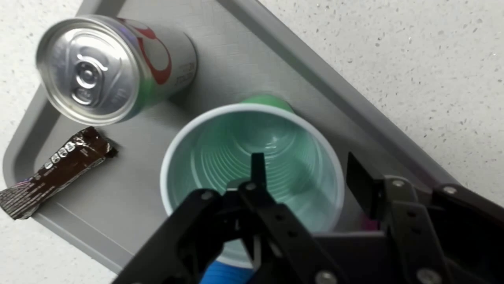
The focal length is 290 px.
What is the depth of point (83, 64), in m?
0.142
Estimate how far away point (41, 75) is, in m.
0.145
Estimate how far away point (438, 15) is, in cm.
21.7
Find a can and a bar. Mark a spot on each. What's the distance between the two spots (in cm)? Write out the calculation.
Can: at (122, 71), depth: about 14.3 cm
Bar: at (59, 170), depth: about 25.9 cm
Difference across the image: about 12.5 cm
Depth difference = 25.9 - 14.3 = 11.6 cm
Total distance = sqrt(difference across the image^2 + depth difference^2) = sqrt(12.5^2 + 11.6^2) = 17.1 cm
